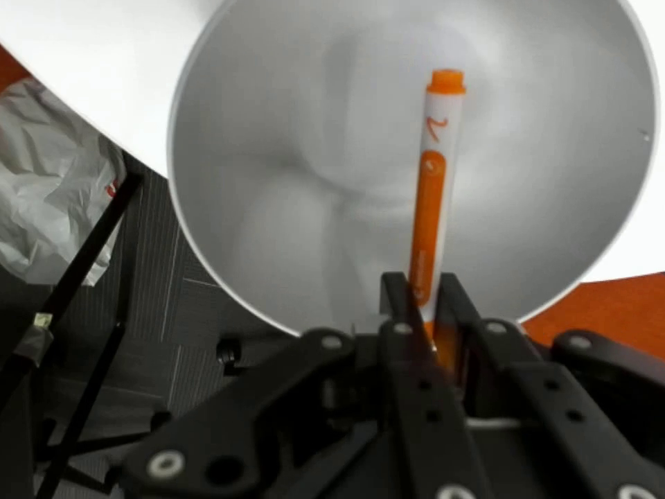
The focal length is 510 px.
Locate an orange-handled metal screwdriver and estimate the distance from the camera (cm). can't see any orange-handled metal screwdriver
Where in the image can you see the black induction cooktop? not found
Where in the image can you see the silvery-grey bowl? (266, 173)
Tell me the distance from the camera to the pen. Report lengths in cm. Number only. 14.7
